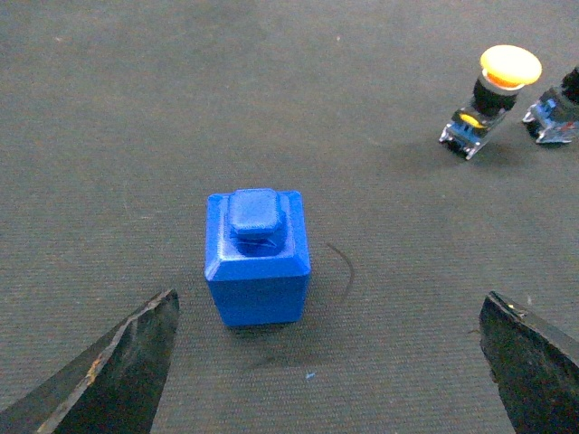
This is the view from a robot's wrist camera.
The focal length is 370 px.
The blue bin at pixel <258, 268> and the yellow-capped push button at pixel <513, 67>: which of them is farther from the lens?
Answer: The yellow-capped push button is the more distant one.
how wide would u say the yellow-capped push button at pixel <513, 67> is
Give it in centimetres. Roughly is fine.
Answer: roughly 4 centimetres
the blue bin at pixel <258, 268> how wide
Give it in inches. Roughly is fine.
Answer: 2 inches or so.
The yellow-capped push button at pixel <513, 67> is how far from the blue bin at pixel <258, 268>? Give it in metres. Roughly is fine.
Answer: ~0.22 metres
